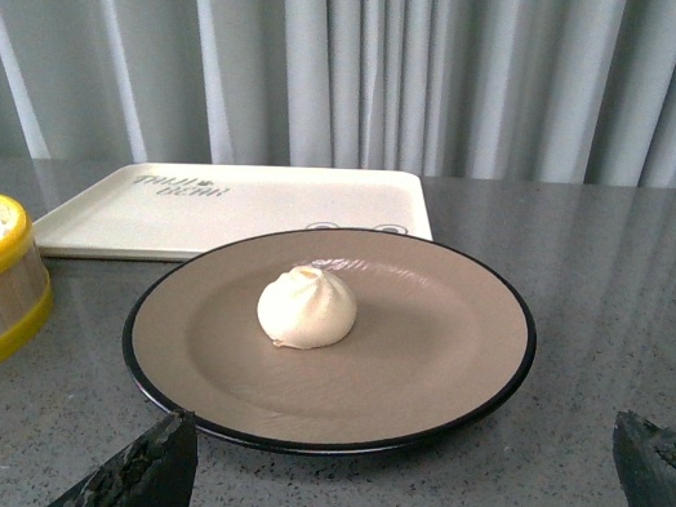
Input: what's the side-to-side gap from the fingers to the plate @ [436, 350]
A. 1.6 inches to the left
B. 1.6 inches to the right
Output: B
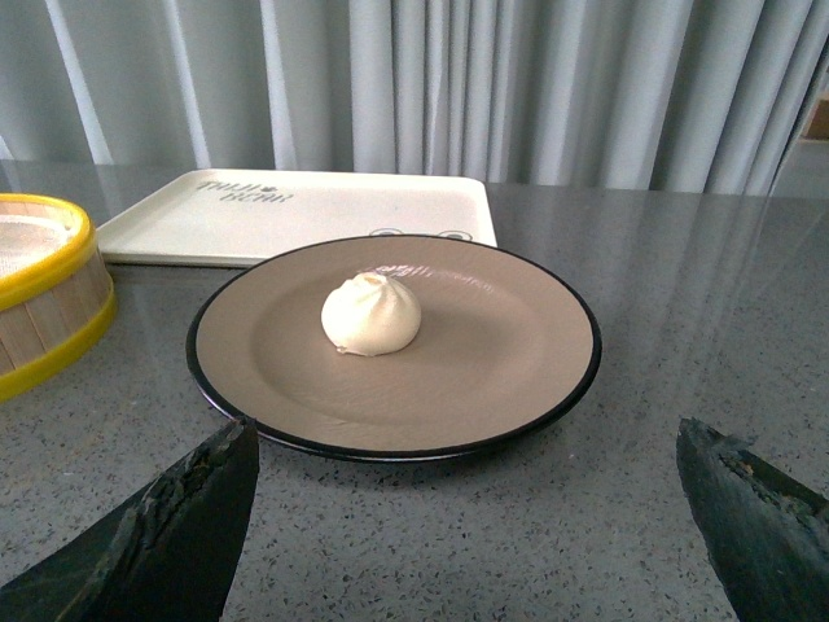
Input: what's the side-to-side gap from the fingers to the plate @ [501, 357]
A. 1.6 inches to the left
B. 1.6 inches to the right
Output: B
